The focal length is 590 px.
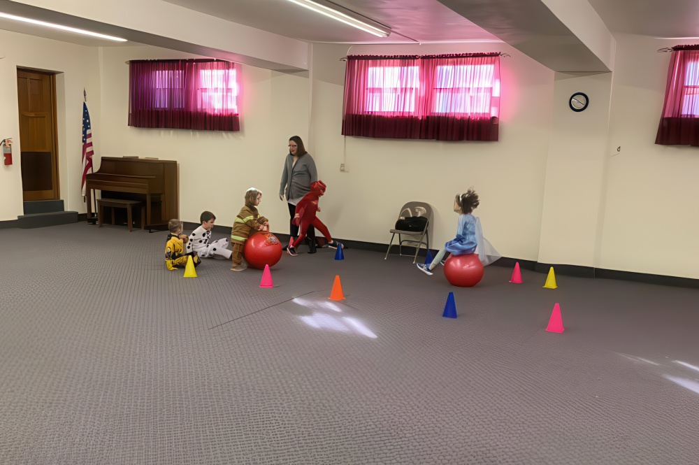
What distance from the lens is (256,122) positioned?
8.99m

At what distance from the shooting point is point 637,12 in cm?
565

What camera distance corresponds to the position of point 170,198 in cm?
959

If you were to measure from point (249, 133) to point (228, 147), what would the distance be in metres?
0.45

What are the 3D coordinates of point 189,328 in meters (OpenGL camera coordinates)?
(-1.25, -0.75, -4.59)

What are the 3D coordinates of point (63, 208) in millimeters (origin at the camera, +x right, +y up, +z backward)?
(-4866, 416, -10000)

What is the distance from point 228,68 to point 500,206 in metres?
4.59

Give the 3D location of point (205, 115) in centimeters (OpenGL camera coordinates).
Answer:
(-226, 183, -922)

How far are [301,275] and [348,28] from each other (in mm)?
3019

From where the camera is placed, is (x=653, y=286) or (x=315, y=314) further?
(x=653, y=286)

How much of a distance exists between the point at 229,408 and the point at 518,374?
1895 millimetres

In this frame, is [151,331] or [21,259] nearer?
[151,331]

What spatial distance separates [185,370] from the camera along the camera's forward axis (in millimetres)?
3768

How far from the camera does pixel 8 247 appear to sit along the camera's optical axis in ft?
24.9

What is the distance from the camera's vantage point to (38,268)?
21.1 ft

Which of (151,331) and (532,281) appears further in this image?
(532,281)

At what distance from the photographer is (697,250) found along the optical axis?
676 centimetres

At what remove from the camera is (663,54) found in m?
6.70

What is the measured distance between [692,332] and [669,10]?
294cm

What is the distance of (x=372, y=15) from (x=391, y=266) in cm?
299

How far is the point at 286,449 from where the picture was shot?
9.36 feet

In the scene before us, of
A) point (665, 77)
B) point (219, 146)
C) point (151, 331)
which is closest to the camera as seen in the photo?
point (151, 331)

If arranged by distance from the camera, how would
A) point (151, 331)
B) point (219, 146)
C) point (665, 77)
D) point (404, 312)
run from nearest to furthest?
1. point (151, 331)
2. point (404, 312)
3. point (665, 77)
4. point (219, 146)
